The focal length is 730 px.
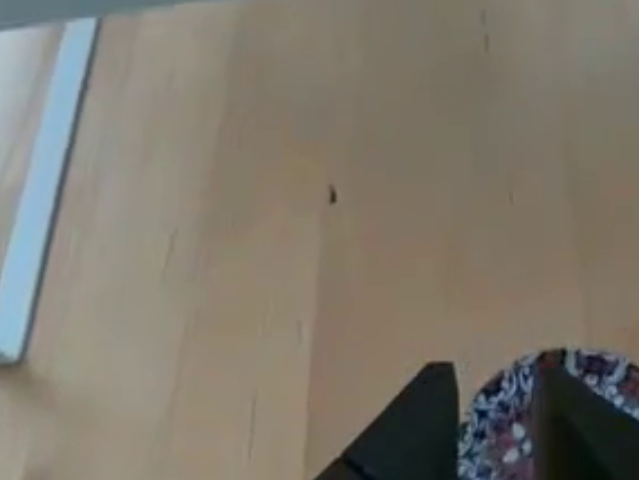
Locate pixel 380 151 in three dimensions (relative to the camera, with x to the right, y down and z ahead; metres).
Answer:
(0.025, -0.035, 0.292)

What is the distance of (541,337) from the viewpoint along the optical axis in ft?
0.765

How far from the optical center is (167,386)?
0.258m

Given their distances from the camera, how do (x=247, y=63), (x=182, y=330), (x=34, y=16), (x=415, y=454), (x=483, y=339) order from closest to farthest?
1. (x=415, y=454)
2. (x=34, y=16)
3. (x=483, y=339)
4. (x=182, y=330)
5. (x=247, y=63)

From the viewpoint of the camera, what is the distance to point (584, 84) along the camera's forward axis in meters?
0.285

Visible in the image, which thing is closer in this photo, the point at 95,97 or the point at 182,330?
the point at 182,330

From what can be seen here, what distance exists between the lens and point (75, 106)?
13.52 inches

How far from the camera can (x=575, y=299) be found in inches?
9.34

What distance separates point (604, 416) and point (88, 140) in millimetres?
291

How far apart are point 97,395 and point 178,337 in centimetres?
3.3

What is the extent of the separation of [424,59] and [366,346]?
0.440 ft

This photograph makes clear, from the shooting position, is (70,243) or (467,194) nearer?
(467,194)

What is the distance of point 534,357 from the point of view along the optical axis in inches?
7.38

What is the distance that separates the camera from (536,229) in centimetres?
25.5

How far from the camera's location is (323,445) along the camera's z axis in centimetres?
23.3

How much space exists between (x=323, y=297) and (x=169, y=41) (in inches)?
6.36

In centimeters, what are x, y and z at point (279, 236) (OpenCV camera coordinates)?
(-1.4, -0.1, 28.1)

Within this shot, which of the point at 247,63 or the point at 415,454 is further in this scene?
the point at 247,63

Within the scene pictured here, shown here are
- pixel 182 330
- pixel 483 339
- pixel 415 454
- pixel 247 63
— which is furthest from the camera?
pixel 247 63

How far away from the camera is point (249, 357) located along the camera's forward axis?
25.7 cm

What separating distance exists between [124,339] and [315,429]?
0.081 m

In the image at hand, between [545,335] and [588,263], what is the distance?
0.032 metres

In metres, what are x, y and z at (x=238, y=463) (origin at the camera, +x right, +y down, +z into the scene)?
(-0.025, 0.072, 0.237)
